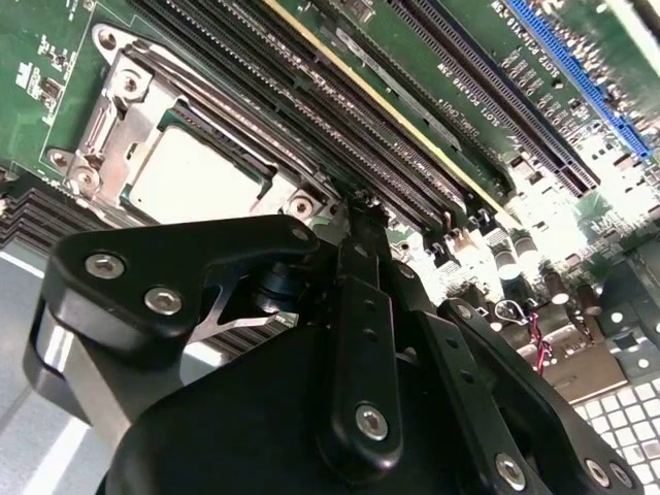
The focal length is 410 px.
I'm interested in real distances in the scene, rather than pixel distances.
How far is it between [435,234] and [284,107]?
0.070 m

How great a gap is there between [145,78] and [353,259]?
87 mm

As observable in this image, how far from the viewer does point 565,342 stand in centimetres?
16.9

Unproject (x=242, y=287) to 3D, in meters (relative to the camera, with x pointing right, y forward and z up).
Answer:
(-0.023, 0.108, -0.011)

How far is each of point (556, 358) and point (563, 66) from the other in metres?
0.120

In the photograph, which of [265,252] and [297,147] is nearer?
[265,252]

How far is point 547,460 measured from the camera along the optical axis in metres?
0.083

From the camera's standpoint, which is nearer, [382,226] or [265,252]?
[265,252]

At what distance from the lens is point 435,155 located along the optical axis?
13.6cm

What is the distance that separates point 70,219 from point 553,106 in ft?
0.621

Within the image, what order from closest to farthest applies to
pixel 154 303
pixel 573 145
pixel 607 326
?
pixel 154 303 → pixel 573 145 → pixel 607 326

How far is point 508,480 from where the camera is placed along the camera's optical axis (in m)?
0.063

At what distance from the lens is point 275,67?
125 millimetres

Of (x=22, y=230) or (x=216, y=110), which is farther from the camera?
(x=22, y=230)

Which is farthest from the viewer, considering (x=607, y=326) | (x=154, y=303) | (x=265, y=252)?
(x=607, y=326)

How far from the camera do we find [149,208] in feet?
0.517

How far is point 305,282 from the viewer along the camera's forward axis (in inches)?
4.37

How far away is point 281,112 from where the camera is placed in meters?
0.133

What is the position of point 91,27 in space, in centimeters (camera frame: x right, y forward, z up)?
(-7.4, 12.5, 6.8)

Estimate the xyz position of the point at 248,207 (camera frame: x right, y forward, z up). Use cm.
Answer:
(-3.0, 15.3, 1.4)

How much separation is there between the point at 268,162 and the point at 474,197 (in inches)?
2.88

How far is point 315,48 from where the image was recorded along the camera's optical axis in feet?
0.392

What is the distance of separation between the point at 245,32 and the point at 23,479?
17.3 cm
